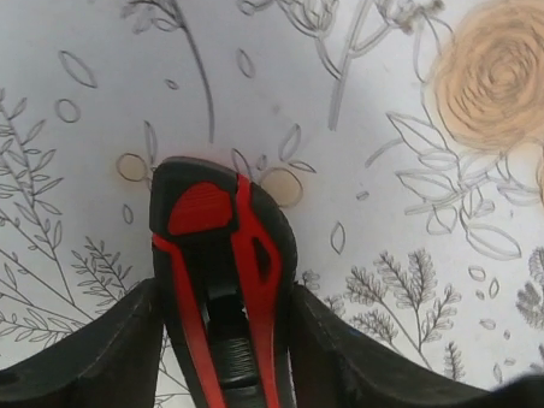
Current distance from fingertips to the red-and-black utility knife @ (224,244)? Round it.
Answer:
roughly 3 centimetres
